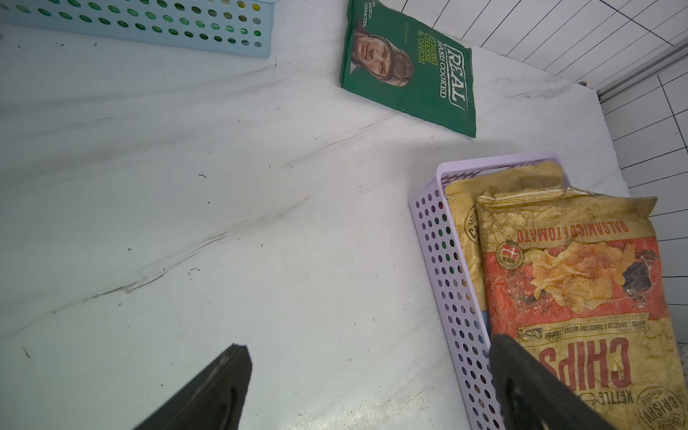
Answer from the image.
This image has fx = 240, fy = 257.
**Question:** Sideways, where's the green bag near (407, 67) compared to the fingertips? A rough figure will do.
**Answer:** right: 92 millimeters

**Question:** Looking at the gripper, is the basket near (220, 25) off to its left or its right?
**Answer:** left

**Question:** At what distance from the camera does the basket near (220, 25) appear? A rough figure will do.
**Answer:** around 271 millimeters

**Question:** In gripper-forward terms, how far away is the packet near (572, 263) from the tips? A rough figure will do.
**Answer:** around 172 millimeters

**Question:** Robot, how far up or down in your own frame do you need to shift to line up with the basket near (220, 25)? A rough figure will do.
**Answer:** up: 144 millimeters

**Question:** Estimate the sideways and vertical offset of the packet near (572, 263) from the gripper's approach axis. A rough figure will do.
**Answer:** right: 265 millimeters; down: 92 millimeters

